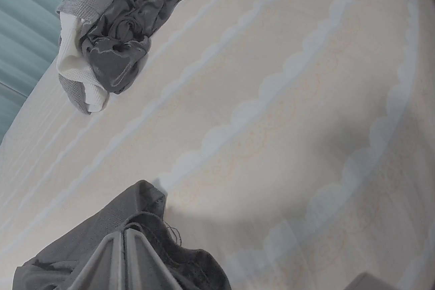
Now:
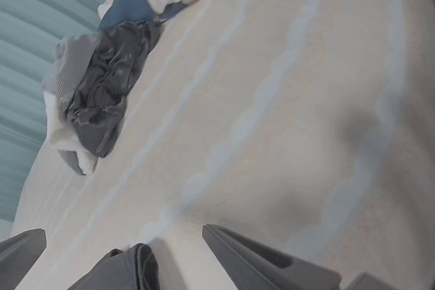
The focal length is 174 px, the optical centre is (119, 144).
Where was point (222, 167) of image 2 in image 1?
[276, 94]
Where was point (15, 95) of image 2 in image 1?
[6, 42]
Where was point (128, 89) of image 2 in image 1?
[153, 31]
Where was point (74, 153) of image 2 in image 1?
[82, 86]
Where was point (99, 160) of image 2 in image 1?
[111, 96]
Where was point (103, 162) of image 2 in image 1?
[117, 98]
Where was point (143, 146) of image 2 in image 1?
[175, 78]
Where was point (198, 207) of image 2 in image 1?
[252, 131]
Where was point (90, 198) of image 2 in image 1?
[98, 136]
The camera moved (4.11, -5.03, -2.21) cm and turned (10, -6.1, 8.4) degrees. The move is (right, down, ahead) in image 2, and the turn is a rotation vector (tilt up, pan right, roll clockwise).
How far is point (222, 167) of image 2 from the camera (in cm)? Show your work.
Same point in image 1: (276, 94)
Lens distortion: too large to triangulate
Estimated depth ≈ 10.8 cm
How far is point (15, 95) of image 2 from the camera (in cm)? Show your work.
Same point in image 1: (6, 42)
Lens distortion: too large to triangulate
Estimated depth ≈ 140.6 cm
